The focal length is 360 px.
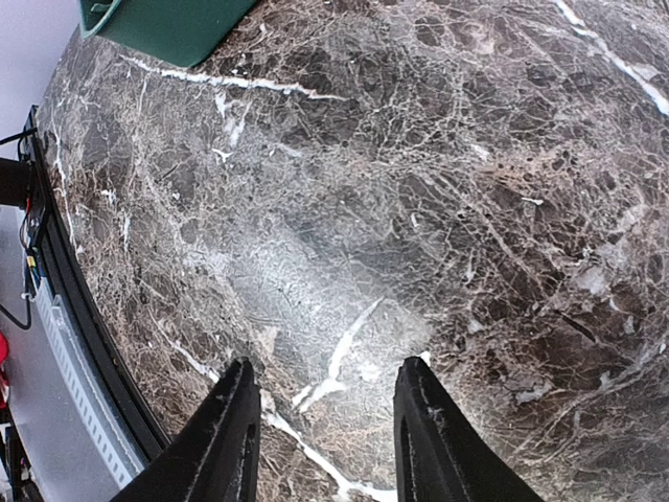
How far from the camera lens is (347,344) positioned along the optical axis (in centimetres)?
15.7

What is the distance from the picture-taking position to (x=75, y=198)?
30.3 cm

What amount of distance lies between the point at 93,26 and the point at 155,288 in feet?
0.59

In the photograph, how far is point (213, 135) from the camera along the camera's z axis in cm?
20.6

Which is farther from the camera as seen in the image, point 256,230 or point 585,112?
point 256,230

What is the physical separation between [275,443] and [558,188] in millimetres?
182

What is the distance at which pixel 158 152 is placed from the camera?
0.23 meters

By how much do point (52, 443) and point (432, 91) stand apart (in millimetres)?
558

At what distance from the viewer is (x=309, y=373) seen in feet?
0.54

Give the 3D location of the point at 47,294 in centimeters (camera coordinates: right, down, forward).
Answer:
(-31.4, 4.8, 32.2)

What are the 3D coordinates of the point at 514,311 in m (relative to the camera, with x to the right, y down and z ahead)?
(0.074, 0.023, 0.125)

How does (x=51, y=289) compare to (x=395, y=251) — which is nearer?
(x=395, y=251)

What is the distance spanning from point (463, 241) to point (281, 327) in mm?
95

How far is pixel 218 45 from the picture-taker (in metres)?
0.21

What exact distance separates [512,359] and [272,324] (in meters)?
0.11

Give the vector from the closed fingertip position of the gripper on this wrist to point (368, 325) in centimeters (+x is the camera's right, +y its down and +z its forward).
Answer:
(1.8, 0.2, 7.3)

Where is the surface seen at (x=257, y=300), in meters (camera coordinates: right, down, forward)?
(-0.034, 0.025, 0.182)

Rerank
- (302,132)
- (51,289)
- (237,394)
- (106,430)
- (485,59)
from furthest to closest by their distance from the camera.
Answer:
1. (51,289)
2. (106,430)
3. (302,132)
4. (485,59)
5. (237,394)

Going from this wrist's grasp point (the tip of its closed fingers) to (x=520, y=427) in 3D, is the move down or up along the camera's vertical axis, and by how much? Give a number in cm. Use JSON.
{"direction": "down", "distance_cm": 4.1}

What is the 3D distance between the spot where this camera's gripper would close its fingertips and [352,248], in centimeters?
8.5

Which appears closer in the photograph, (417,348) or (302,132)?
(417,348)

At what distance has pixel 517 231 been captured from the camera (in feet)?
0.41

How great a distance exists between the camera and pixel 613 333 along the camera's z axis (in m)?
0.10

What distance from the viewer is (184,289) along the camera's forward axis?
209 mm

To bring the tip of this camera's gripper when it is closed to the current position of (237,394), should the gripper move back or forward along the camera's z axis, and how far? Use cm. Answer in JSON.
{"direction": "back", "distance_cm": 1.8}

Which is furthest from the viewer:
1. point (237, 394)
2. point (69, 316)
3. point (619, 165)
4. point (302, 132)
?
point (69, 316)

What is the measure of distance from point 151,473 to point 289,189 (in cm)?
14.9
